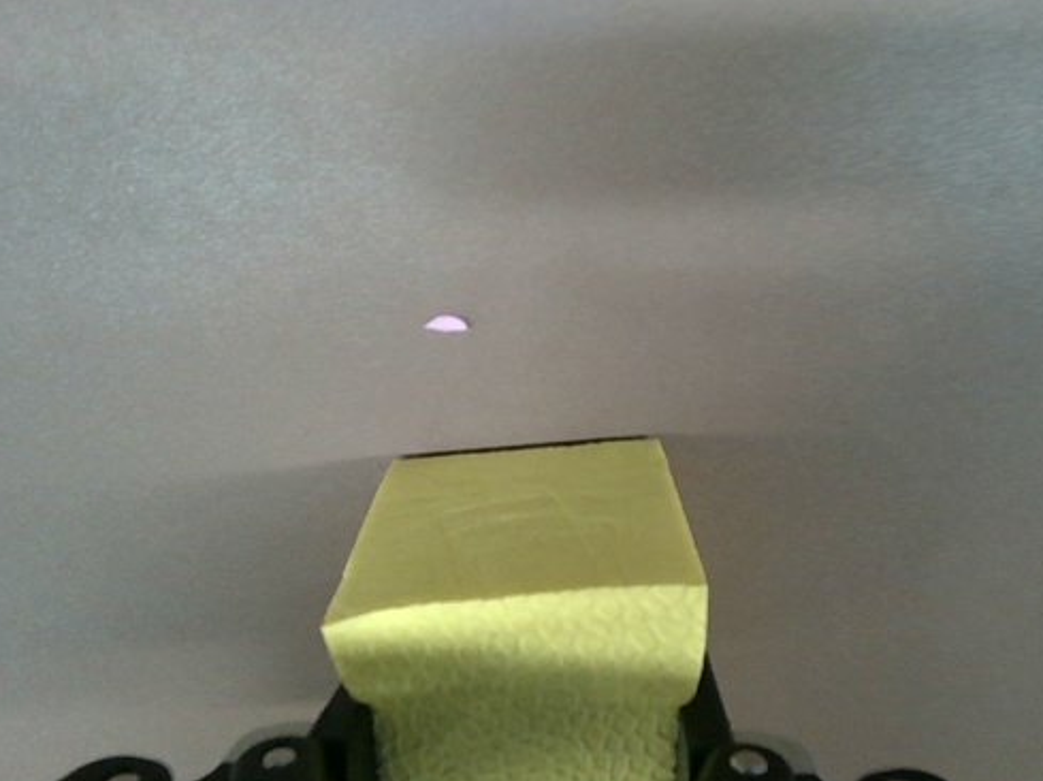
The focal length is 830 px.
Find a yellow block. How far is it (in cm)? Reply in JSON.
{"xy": [517, 619], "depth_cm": 12.7}
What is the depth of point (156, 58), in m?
0.162
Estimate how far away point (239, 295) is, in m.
0.176
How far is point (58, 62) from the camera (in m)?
0.161
